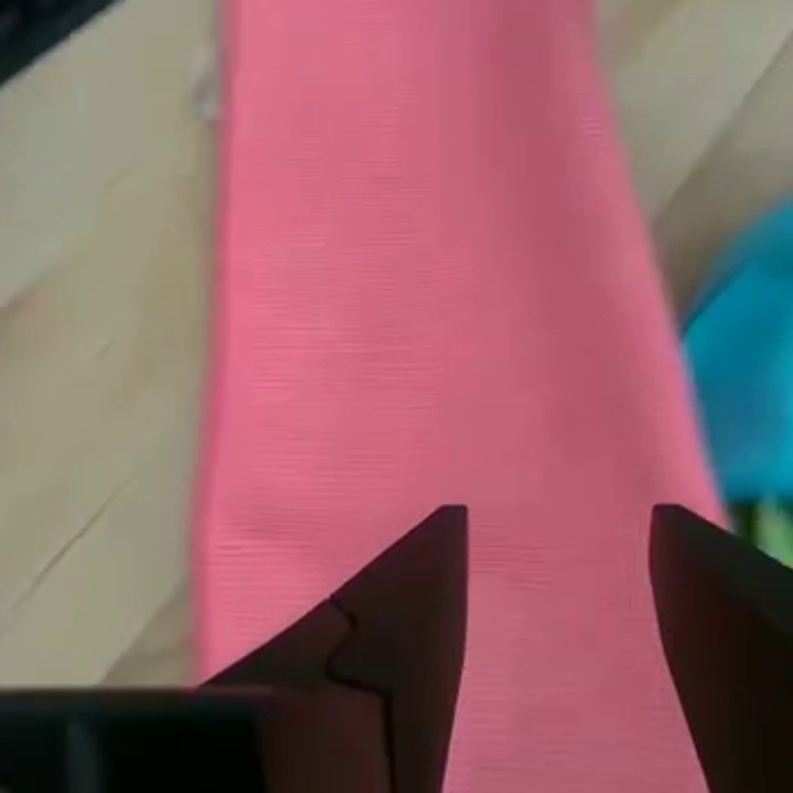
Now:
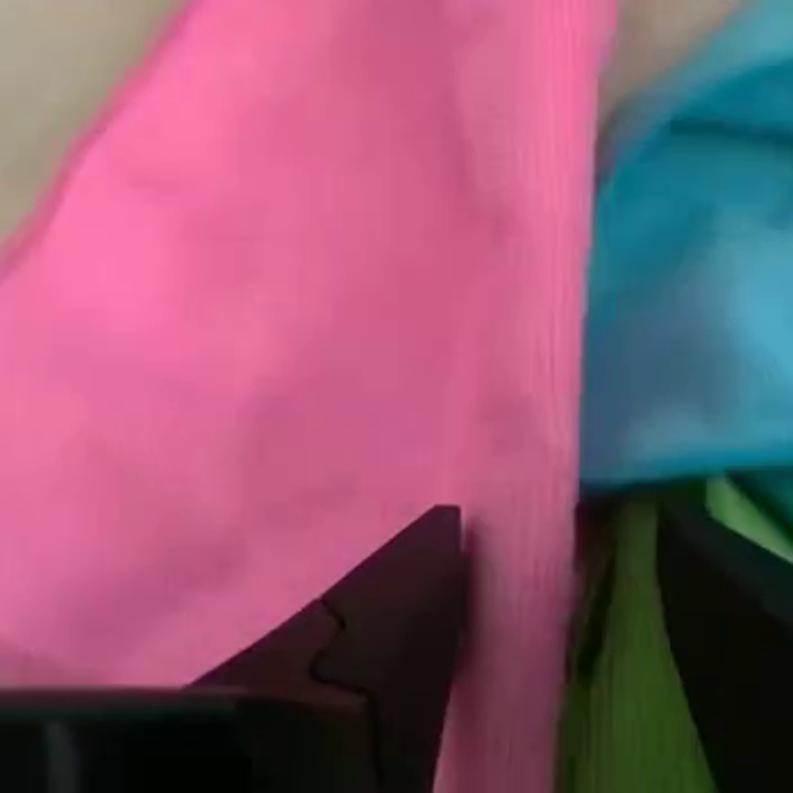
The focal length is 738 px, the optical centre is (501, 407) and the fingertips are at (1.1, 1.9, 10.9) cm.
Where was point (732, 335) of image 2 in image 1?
[789, 408]
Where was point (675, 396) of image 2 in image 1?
[754, 443]
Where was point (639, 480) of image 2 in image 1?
[728, 490]
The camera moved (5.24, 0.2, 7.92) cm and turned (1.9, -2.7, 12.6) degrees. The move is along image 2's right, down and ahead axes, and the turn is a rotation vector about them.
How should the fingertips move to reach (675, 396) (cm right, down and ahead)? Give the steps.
Same point in image 1: (754, 443)
Lens distortion: small
Corrected for the turn = (754, 443) rotated by (-1.9, 2.7, -12.6) degrees = (798, 407)
Disparity in x = 798 - 675 = 123 px
Pixels from centre = 798 - 501 = 297 px
Depth = (focal length · move right - pixels from centre · move ahead) / disparity = (738 · 5.24 - 297 · 7.92) / 123 = (3867.12 - 2352.24) / 123 = 1514.88 / 123 = 12.3 cm
Right of the camera = (x - centre x) · depth / focal length = (675 - 501) · 12.3 / 738 = 2.9 cm
Down from the camera = (y - centre y) · depth / focal length = (396 - 407) · 12.3 / 738 = -0.2 cm
From the fingertips = (right, down, depth) - fingertips = (2.9, -0.2, 12.3) - (1.1, 1.9, 10.9) = (1.8, -2.1, 1.4) cm
Between the fingers? no
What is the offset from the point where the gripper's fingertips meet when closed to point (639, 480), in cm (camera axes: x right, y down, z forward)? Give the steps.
Same point in image 1: (728, 490)
Lens distortion: small
Corrected for the turn = (728, 490) rotated by (-1.9, 2.7, -12.6) degrees = (783, 460)
Disparity in x = 783 - 639 = 144 px
Pixels from centre = 783 - 501 = 282 px
Depth = (focal length · move right - pixels from centre · move ahead) / disparity = (738 · 5.24 - 282 · 7.92) / 144 = (3867.12 - 2233.44) / 144 = 1633.68 / 144 = 11.3 cm
Right of the camera = (x - centre x) · depth / focal length = (639 - 501) · 11.3 / 738 = 2.1 cm
Down from the camera = (y - centre y) · depth / focal length = (480 - 407) · 11.3 / 738 = 1.1 cm
From the fingertips = (right, down, depth) - fingertips = (2.1, 1.1, 11.3) - (1.1, 1.9, 10.9) = (1.0, -0.8, 0.4) cm
Between the fingers? maybe
